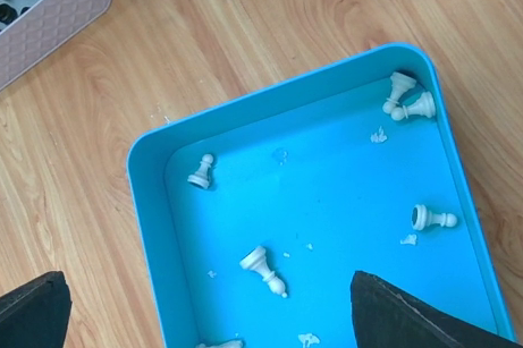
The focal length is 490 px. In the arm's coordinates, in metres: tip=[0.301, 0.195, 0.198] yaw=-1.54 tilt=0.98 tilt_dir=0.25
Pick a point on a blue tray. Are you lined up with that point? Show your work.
Blue tray: at (312, 195)
Where the gripper would land if lowered straight down: (289, 270)
Gap right in the picture: about 0.017 m
Gap up in the picture: about 0.049 m
Picture right, in the arm's axes = (cos(yaw), sin(yaw)) = (cos(-1.54), sin(-1.54)) = (0.031, -1.000)
Picture up, in the arm's axes = (-sin(yaw), cos(yaw)) = (1.000, 0.031)
Move = gap right * picture right + gap up * picture up = 0.017 * (0.031, -1.000) + 0.049 * (1.000, 0.031) = (0.050, -0.015) m
Goal = tip + move = (0.301, 0.195) + (0.050, -0.015) = (0.351, 0.180) m
Distance to move = sqrt(0.050^2 + (-0.015)^2) = 0.052 m
Lined up (within 0.02 m)? 0.052 >= 0.02, so no
